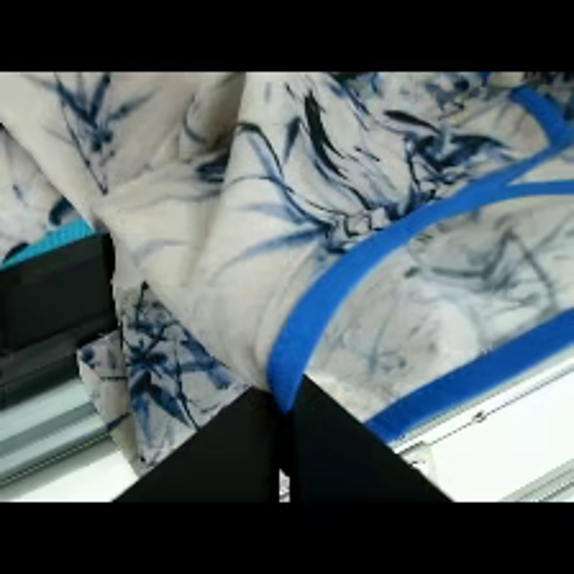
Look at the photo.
Question: What's the range from the camera to the spot at pixel 101,403 in metres? Digits only.
Answer: 0.301

Question: How much distance lies between the spot at pixel 462,431 and the spot at pixel 111,439, point to point in metres? Digits only.
Answer: 0.238

Question: What's the distance to the spot at pixel 116,370 from the camera position in metres? Digits only.
Answer: 0.295

Question: Which is farther away in this picture, the spot at pixel 462,431 or the spot at pixel 75,367?
Answer: spot at pixel 462,431

Question: Which one is closer to the lens, the spot at pixel 531,457 or the spot at pixel 157,370, in this image?
Answer: spot at pixel 157,370

Question: How far away does the spot at pixel 111,439 sit from the point where this was shot in metres? Digits only.
Answer: 0.320

Question: Kindly provide the distance between the spot at pixel 116,370 and the spot at pixel 75,367. (Unit: metres) Digits only.
Answer: 0.020

Question: The spot at pixel 101,403 and the spot at pixel 157,370: distance in metres? Digits only.
Answer: 0.046

